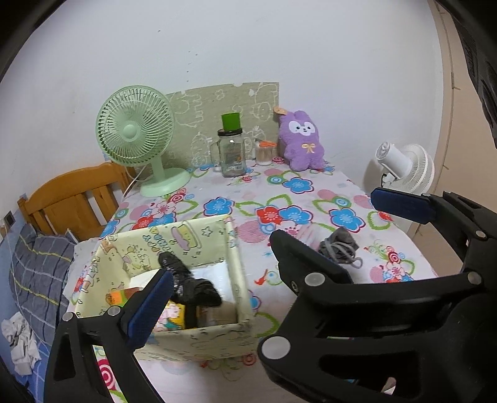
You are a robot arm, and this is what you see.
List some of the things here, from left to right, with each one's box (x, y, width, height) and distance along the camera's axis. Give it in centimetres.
1. yellow storage box: [75, 215, 183, 146]; 23.5 cm
2. green electric fan: [96, 86, 94, 111]; 34.2 cm
3. white cloth: [110, 164, 326, 239]; 45.8 cm
4. glass mason jar: [210, 128, 36, 49]; 51.2 cm
5. small clear container: [255, 140, 22, 26]; 58.4 cm
6. purple plush toy: [279, 110, 47, 61]; 54.1 cm

